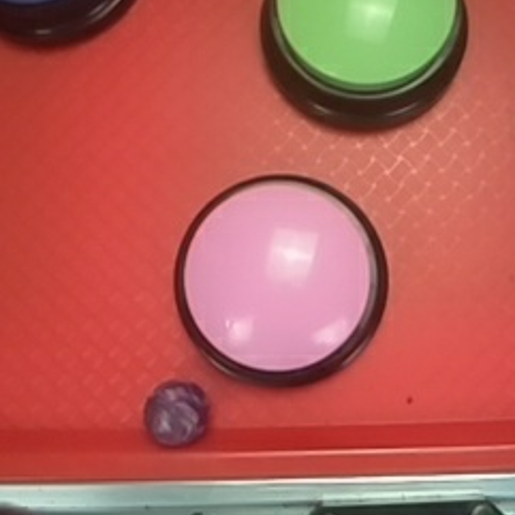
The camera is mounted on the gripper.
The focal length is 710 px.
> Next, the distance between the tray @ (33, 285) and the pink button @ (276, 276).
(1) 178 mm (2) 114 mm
2
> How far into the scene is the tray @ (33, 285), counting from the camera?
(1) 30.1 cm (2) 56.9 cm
1
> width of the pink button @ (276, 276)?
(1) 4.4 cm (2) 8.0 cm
2
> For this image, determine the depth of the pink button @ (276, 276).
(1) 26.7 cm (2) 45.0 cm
1
